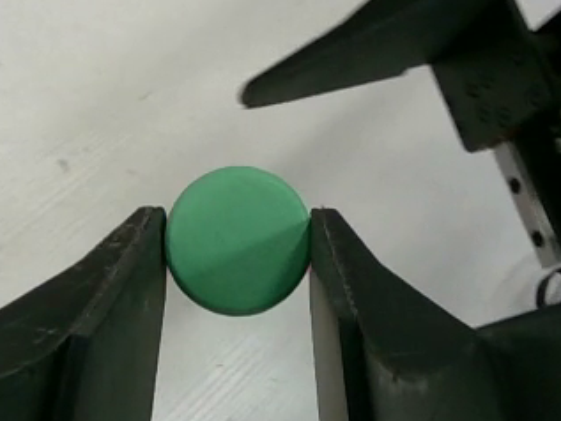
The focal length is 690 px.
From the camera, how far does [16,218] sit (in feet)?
1.128

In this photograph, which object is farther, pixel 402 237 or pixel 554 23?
pixel 402 237

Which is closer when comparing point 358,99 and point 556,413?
point 556,413

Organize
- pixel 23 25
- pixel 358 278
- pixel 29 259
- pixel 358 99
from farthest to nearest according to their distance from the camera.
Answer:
pixel 358 99
pixel 23 25
pixel 29 259
pixel 358 278

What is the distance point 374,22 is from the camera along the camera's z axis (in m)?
0.216

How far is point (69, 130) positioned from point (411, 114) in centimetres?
23.0

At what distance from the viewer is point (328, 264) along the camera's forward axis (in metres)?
0.112

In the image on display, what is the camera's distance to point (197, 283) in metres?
0.138

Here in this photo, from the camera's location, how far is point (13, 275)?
13.28 inches

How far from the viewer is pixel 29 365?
69 millimetres

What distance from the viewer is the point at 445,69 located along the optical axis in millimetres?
257

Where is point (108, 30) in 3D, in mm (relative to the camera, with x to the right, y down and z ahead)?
(-99, -104, 389)

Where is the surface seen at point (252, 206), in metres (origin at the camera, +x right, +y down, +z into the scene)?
(-0.006, -0.001, 0.140)

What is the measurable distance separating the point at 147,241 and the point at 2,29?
0.286 metres

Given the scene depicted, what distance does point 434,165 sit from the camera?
0.469 meters

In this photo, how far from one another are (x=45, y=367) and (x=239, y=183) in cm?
7.4

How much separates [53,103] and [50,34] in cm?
4.1

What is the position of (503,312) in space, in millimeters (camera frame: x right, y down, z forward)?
(145, 66, 460)

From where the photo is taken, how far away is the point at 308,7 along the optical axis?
45.7 centimetres

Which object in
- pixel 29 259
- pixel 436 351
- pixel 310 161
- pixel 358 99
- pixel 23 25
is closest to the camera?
pixel 436 351

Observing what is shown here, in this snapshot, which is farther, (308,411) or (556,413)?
(308,411)

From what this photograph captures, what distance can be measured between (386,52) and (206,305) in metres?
0.131

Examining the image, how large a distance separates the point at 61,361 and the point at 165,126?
324 millimetres
